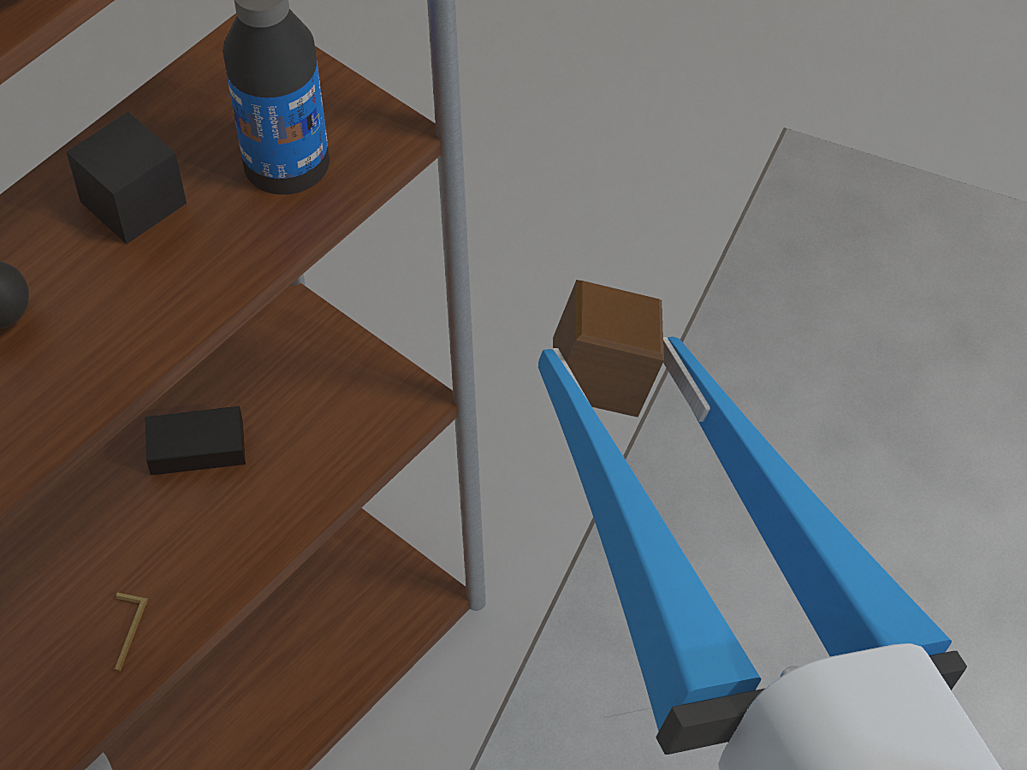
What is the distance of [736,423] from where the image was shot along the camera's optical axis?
564mm

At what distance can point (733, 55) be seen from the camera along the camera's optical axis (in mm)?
2138

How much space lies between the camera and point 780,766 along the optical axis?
0.479 metres

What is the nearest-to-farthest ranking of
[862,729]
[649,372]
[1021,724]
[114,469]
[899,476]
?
[862,729], [649,372], [1021,724], [899,476], [114,469]

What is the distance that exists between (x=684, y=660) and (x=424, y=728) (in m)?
1.238

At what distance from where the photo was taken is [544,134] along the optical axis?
2079 millimetres

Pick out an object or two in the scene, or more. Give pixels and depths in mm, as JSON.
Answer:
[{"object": "block", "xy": [612, 345], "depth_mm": 564}]

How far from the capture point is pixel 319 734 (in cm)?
168.8

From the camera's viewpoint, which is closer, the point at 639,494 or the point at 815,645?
the point at 639,494

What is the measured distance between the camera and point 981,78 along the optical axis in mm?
2115

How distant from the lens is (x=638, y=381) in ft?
1.875

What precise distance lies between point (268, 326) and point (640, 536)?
107.1cm

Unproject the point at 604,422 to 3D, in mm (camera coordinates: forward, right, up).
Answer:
(1878, 82, -34)

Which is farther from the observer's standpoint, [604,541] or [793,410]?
[793,410]

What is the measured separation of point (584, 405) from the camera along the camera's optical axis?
553 mm

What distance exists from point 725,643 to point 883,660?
38mm

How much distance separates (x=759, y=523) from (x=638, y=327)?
0.063 meters

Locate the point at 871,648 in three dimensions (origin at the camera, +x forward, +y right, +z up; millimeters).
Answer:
(518, 89, -65)
